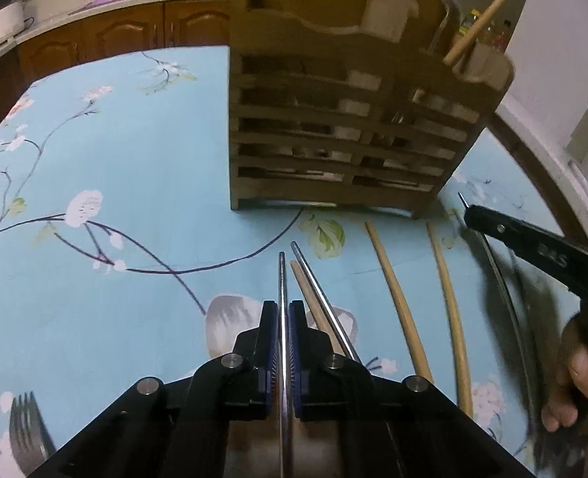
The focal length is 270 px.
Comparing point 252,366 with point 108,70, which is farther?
point 108,70

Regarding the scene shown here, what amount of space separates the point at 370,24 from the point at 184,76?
238mm

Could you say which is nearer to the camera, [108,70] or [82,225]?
[82,225]

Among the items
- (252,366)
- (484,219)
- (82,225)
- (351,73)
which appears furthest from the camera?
(484,219)

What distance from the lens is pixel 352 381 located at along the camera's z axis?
6.9 centimetres

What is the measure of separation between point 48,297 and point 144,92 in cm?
23.0

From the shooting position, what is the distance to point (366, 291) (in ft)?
0.495

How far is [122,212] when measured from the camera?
5.79 inches

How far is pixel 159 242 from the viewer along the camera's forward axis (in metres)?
0.142

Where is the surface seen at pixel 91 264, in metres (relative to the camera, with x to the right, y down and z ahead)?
(-0.115, 0.015, 0.124)

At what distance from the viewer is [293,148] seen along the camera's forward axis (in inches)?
5.28

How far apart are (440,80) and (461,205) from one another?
0.498ft

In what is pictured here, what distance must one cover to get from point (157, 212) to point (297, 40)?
0.125 m

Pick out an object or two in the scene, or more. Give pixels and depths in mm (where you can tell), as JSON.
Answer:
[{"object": "slatted wooden utensil holder", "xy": [337, 139], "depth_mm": 131}, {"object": "blue floral tablecloth", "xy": [115, 147], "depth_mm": 178}, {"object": "thin metal chopstick", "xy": [282, 276], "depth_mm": 143}, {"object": "fork", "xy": [27, 427]}, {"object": "wooden chopstick", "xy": [308, 298]}]

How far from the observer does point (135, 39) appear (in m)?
0.721

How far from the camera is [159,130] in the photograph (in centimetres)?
19.6

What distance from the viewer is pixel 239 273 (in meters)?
0.142

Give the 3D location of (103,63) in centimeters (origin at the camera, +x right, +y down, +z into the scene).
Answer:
(-28.7, -27.1, 27.4)
